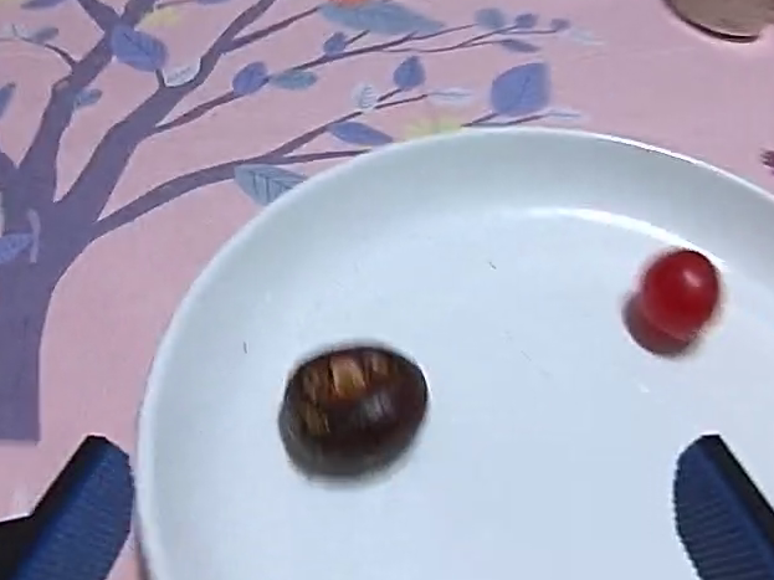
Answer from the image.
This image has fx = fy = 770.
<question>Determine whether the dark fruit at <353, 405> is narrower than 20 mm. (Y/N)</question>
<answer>N</answer>
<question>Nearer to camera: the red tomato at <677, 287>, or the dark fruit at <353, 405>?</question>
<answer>dark fruit</answer>
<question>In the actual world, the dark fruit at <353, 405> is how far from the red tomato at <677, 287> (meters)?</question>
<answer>0.117</answer>
